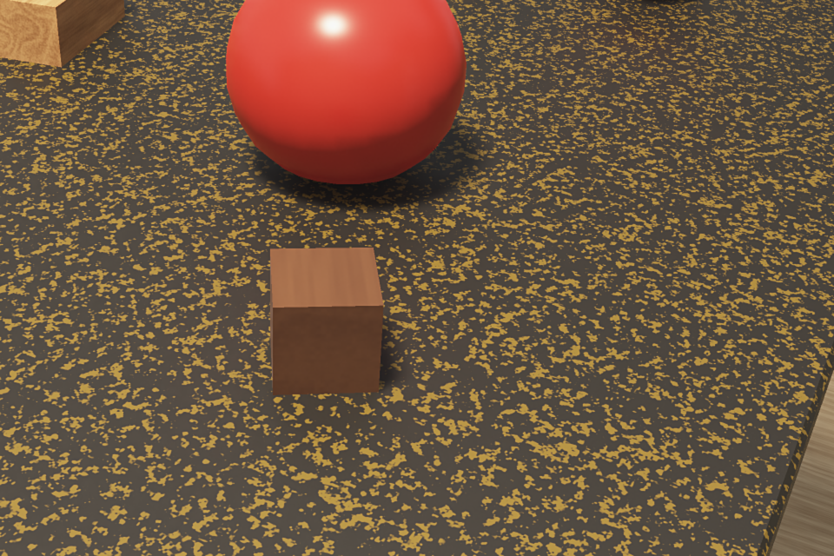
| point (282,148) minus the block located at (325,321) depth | 8.4 centimeters. |
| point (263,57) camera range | 40.5 centimeters. |
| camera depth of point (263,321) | 37.4 centimeters. |
